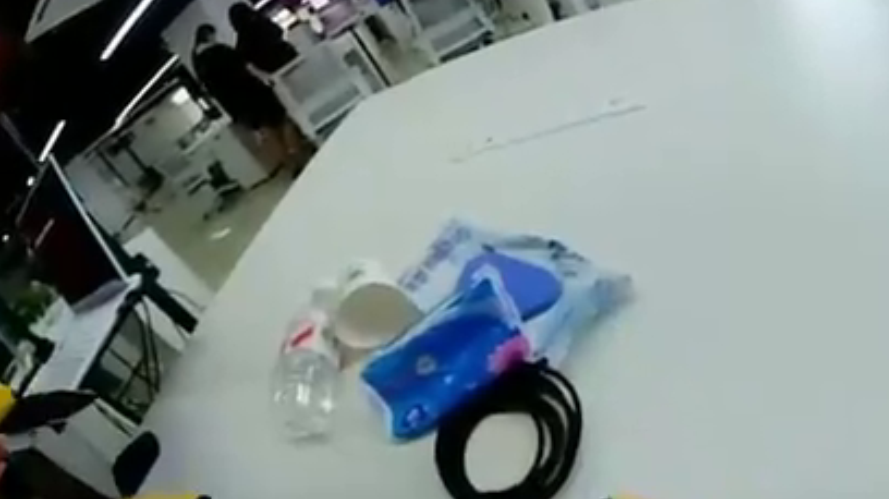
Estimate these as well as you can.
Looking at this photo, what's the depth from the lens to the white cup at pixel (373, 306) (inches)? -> Its depth is about 17.1 in.
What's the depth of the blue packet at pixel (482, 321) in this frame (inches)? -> It's roughly 14.0 in from the lens.
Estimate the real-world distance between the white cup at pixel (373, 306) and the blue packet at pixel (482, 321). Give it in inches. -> Looks like 4.7 in.
